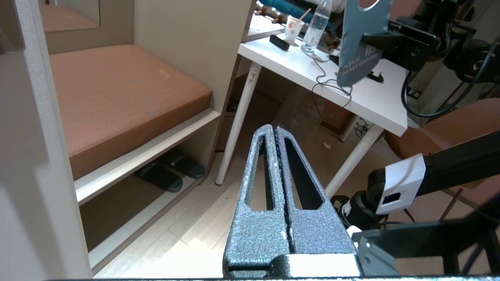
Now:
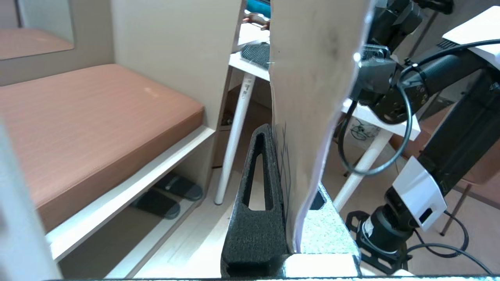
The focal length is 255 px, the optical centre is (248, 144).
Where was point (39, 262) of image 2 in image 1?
[68, 201]
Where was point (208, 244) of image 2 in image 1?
[205, 219]
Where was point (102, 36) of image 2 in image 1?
[124, 18]
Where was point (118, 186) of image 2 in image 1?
[130, 154]
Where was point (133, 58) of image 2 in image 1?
[150, 40]
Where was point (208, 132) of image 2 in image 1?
[214, 115]
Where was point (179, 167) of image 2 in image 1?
[184, 145]
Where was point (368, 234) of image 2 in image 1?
[346, 214]
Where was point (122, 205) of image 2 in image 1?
[132, 170]
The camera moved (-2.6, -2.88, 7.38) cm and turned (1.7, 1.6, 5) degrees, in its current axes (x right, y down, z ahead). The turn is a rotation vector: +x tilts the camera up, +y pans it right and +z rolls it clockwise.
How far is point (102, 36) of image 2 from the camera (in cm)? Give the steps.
Same point in image 1: (124, 18)
Lens distortion: small
Corrected for the turn = (124, 18) rotated by (-1.7, -1.6, -5) degrees = (107, 37)
Parallax in x = 107 - 102 = 5 px, too small to triangulate
Estimated depth ≈ 95.7 cm
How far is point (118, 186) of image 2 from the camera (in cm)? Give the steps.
Same point in image 1: (130, 154)
Lens distortion: small
Corrected for the turn = (130, 154) rotated by (-1.7, -1.6, -5) degrees = (123, 172)
Parallax in y = 172 - 186 = -14 px
Pixels from centre = 172 - 144 = 28 px
Depth = (focal length * move down - pixels from centre * move ahead) / parallax = (255 * (-2.88) - 28 * 7.38) / (-14) = (-734.4 - 206.64) / (-14) = -941.04 / (-14) = 67.2 cm
